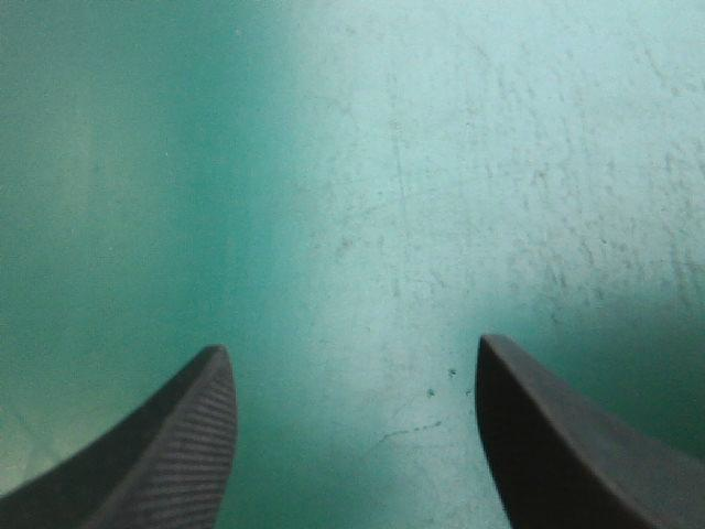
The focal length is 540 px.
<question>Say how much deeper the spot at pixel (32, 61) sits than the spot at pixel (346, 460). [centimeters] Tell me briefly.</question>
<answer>It's 7.1cm farther away.</answer>
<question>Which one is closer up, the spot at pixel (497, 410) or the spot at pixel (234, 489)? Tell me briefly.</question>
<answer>The spot at pixel (497, 410), it seems.</answer>
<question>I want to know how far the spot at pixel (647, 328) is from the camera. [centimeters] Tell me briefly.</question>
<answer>Somewhere near 26.8cm.</answer>
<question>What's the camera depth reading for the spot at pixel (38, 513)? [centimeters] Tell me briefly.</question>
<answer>The camera is 6.2cm from the spot at pixel (38, 513).</answer>
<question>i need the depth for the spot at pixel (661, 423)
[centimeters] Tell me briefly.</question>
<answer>The spot at pixel (661, 423) sits about 25.2cm away.</answer>
